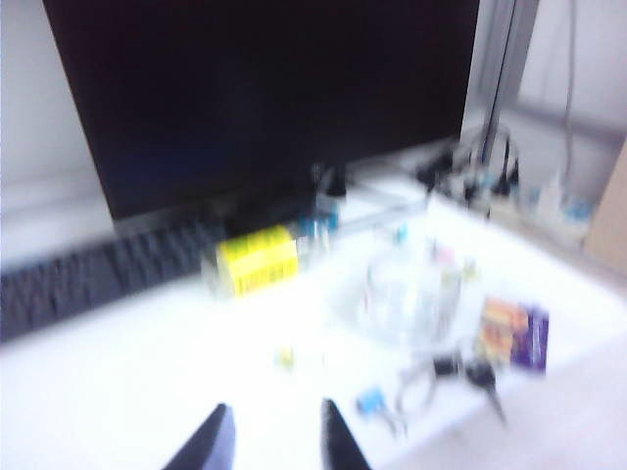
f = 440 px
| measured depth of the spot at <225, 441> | 3.5 in |
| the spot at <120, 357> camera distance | 17.9 in |
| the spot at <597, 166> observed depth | 30.1 in |
